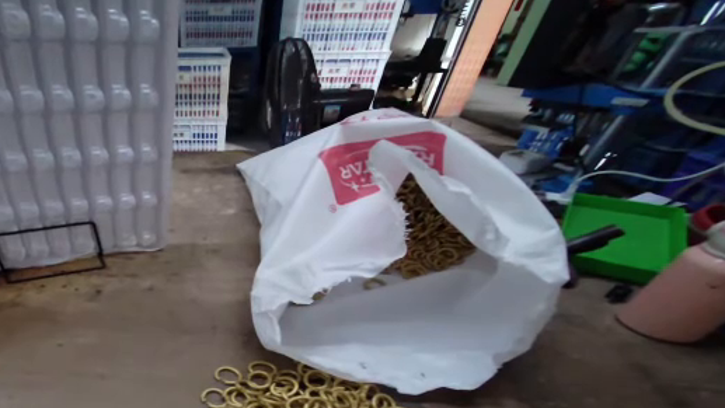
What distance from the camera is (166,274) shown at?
0.584 meters

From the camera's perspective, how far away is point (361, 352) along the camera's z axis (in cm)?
49.4

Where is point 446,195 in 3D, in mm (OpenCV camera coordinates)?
(76, -6, 520)

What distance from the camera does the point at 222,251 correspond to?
0.686 metres

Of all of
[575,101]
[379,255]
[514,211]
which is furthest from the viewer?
[575,101]

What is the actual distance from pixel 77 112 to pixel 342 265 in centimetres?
38.5

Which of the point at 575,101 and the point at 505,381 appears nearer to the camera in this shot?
the point at 505,381

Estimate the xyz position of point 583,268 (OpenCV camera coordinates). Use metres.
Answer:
(0.311, 0.142, 0.816)

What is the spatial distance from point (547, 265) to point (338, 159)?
0.934ft

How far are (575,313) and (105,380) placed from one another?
23.87 inches

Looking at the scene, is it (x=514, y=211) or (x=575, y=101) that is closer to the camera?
(x=514, y=211)

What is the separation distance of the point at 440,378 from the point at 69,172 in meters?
0.541

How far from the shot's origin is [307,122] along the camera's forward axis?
1426mm

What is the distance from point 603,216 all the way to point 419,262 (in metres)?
0.357

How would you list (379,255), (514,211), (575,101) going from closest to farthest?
(379,255) < (514,211) < (575,101)

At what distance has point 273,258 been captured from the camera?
0.536 m

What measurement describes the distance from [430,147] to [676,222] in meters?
0.546

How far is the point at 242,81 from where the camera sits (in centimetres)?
369.0

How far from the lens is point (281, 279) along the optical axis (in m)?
0.476

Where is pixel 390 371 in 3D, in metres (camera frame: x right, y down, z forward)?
(0.036, 0.230, 0.463)

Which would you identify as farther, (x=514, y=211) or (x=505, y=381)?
(x=514, y=211)

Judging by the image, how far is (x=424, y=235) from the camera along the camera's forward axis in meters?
0.806

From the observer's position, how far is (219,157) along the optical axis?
46.07 inches
